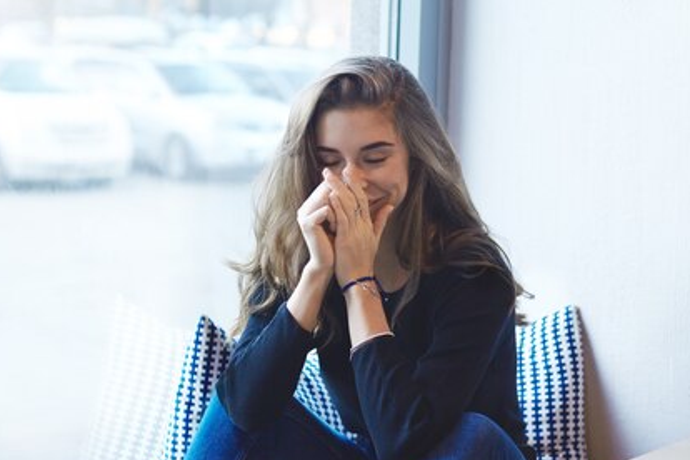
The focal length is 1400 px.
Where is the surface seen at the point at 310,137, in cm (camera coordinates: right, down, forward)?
(-5, -15, 221)

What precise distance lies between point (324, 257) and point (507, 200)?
2.62 ft

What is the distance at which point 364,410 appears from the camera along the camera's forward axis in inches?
80.9

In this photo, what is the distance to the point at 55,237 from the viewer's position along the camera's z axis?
2.42m

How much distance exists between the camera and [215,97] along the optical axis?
104 inches

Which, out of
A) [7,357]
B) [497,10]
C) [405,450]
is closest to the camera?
[405,450]

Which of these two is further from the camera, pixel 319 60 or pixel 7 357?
pixel 319 60

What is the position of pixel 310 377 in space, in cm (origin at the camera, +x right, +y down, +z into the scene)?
(-6, 27, 255)

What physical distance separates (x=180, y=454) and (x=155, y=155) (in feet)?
1.80

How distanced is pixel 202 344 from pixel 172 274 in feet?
0.94

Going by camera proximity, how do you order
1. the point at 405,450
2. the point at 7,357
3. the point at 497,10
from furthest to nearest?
1. the point at 497,10
2. the point at 7,357
3. the point at 405,450

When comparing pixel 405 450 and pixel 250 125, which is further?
pixel 250 125

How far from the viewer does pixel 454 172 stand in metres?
2.26

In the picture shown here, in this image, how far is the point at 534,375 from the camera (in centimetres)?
268

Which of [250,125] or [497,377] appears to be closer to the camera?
[497,377]

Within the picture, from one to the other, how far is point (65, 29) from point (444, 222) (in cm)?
72

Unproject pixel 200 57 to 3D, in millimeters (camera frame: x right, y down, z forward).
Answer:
(-264, -316, 2584)

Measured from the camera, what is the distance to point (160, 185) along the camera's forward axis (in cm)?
257

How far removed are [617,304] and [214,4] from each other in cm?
94

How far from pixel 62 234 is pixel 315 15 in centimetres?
71

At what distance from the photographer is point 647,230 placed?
2.57 metres

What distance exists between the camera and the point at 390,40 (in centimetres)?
292

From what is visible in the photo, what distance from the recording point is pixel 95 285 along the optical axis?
2489 millimetres
